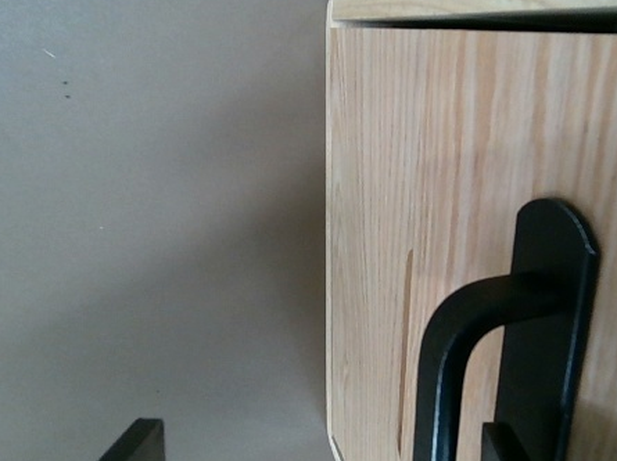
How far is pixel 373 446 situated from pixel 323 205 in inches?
6.26

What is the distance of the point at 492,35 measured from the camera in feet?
0.47

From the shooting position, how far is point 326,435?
442mm

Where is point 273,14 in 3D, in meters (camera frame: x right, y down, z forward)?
(-0.020, -0.130, 0.326)

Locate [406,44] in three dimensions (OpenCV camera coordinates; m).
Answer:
(0.039, -0.072, 0.207)

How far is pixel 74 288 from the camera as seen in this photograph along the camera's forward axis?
0.35 metres

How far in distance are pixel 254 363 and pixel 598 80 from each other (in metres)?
0.34

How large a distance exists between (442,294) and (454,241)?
22 mm

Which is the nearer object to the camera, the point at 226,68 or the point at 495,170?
the point at 495,170

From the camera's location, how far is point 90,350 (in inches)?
14.51

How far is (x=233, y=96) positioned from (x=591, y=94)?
0.840 ft

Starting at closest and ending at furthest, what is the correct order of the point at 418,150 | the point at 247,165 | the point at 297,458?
the point at 418,150
the point at 247,165
the point at 297,458

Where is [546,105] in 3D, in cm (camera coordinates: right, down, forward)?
(5.7, -3.0, 12.4)

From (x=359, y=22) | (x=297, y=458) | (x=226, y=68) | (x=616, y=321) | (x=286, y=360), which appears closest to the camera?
(x=616, y=321)

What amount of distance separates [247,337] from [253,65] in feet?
0.62

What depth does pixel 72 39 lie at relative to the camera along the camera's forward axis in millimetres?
306

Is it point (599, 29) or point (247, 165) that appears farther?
point (247, 165)

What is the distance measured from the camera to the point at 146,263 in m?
0.36

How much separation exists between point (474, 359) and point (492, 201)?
0.05 m

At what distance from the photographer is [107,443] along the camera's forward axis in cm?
39.5

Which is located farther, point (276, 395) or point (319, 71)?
point (276, 395)

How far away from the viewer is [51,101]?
314mm

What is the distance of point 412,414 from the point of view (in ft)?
0.79
